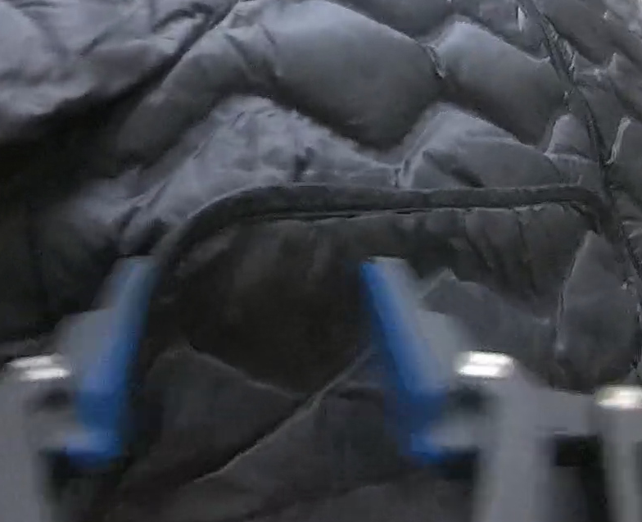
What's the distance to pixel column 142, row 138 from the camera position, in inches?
5.5 in
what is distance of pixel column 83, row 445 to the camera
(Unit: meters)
0.064 m
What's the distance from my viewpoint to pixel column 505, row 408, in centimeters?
7.2 cm
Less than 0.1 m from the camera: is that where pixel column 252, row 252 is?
no
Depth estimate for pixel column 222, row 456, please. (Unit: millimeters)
133 mm
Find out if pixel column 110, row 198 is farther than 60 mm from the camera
yes
